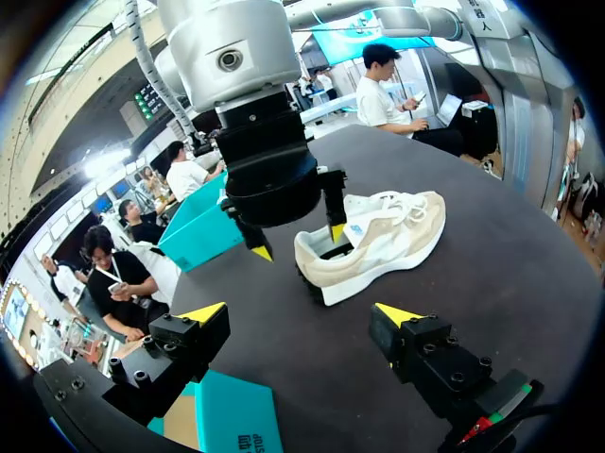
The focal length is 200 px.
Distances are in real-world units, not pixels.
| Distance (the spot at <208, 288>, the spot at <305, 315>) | 30 centimetres |
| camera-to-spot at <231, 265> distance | 51 centimetres |
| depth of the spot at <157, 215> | 197 centimetres |
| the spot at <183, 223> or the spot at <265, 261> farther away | the spot at <183, 223> |
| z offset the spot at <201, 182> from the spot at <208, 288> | 110 centimetres |
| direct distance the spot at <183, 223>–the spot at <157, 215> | 181 centimetres |
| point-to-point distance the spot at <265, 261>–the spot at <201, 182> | 145 centimetres |
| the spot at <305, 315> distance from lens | 32 centimetres |
